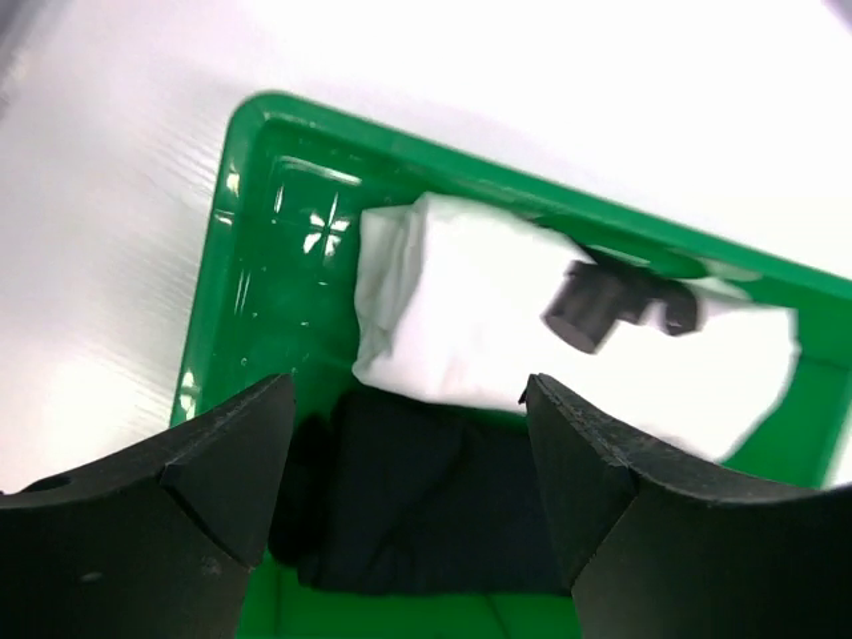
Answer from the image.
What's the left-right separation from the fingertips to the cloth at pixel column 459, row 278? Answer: From here, 2.0 cm right.
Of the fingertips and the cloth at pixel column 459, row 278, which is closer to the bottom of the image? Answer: The fingertips are closer to the bottom edge than the cloth at pixel column 459, row 278.
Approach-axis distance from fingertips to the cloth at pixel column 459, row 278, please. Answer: Still 8.4 cm.
